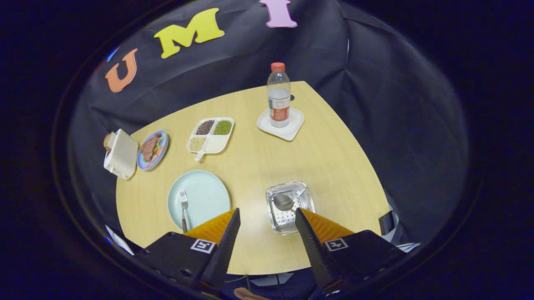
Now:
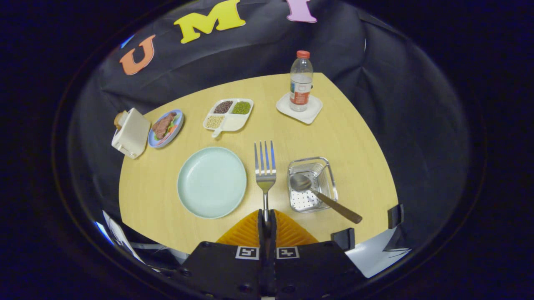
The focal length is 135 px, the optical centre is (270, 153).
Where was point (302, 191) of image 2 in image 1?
[286, 211]
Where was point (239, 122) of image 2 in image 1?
[220, 143]
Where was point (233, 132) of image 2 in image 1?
[215, 154]
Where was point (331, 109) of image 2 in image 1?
[313, 122]
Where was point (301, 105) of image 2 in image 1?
[281, 121]
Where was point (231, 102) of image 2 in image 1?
[212, 122]
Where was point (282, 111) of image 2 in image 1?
[263, 129]
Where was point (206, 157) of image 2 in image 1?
[191, 180]
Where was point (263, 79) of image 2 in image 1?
[243, 94]
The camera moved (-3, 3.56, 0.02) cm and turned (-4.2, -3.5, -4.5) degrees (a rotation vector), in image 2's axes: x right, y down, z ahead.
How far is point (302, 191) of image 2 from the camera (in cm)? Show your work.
Match in image 1: (286, 211)
Lens distortion: too large to triangulate
Depth by eye: about 29.1 cm
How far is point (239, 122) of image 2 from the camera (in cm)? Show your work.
Match in image 1: (220, 143)
Lens distortion: too large to triangulate
Depth by eye: about 41.3 cm
